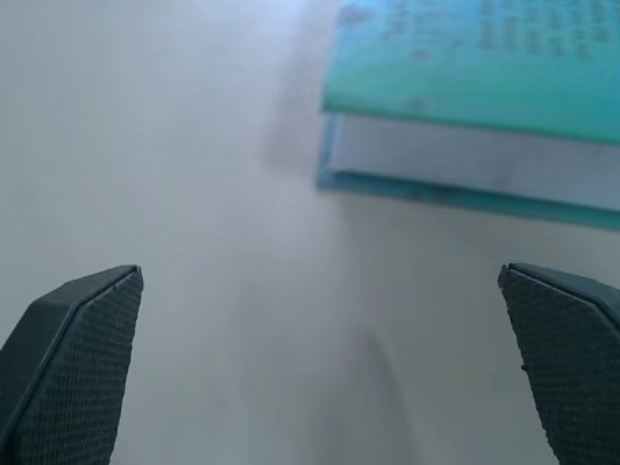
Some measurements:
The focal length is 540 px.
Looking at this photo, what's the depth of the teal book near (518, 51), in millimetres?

157 mm from the camera.

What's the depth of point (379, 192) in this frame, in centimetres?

I'd estimate 18.1 cm.

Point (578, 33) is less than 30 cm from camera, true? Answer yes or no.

yes

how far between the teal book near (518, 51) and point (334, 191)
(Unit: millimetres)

Straight line: 69 mm.

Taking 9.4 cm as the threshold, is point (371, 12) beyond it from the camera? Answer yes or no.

yes

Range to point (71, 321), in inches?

The camera is 2.8 in from point (71, 321).

